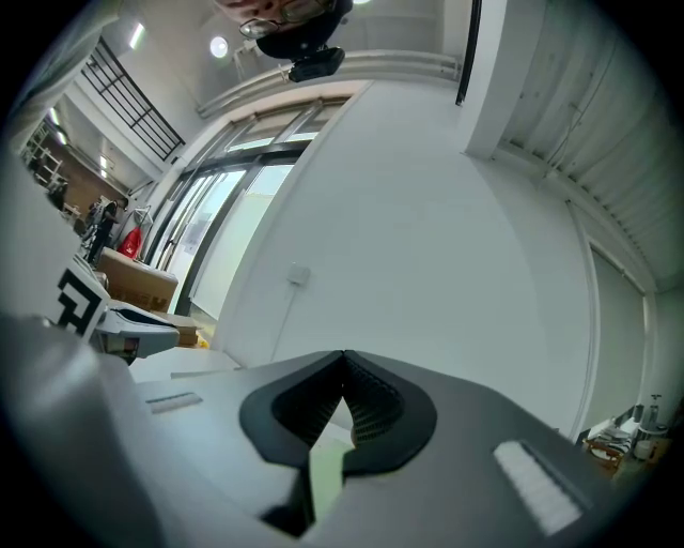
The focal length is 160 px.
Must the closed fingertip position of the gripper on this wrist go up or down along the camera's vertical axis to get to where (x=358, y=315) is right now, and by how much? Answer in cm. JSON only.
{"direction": "down", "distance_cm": 12.5}

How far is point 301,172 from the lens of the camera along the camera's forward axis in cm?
97.3

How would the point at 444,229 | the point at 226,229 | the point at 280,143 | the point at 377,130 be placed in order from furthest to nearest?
the point at 280,143 → the point at 226,229 → the point at 377,130 → the point at 444,229

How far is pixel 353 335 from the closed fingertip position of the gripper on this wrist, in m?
0.55

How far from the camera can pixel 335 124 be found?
115.2 cm

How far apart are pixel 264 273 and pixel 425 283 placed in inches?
30.03

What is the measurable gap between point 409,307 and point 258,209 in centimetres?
156.1

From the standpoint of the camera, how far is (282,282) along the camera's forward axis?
74.6cm

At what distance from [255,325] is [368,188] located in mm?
918

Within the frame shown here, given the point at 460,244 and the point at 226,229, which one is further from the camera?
the point at 226,229

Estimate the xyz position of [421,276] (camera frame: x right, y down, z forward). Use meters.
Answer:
(0.327, 0.022, 0.643)

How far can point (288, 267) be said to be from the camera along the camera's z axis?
76.8 centimetres

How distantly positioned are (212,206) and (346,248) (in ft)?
6.59

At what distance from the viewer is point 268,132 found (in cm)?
204.8

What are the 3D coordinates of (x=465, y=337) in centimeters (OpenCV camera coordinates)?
(48.7, 26.6, 53.3)

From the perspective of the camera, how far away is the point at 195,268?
129.4 cm

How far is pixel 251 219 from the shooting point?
4.552 feet

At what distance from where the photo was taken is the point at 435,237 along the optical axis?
685 mm

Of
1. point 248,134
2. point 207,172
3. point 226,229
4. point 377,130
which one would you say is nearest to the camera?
point 377,130

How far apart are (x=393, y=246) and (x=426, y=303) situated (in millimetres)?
283

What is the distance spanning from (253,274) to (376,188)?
807mm

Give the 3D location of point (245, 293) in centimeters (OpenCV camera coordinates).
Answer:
(-51.2, 11.7, 76.0)

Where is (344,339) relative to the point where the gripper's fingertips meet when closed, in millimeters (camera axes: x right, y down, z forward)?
(10, 221, 512)

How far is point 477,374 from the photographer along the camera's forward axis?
0.47 m

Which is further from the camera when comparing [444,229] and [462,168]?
[462,168]

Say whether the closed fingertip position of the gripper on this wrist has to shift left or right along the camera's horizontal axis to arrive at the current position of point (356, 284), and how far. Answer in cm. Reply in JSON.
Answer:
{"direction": "right", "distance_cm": 6.0}

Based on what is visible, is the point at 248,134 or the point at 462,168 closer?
the point at 462,168
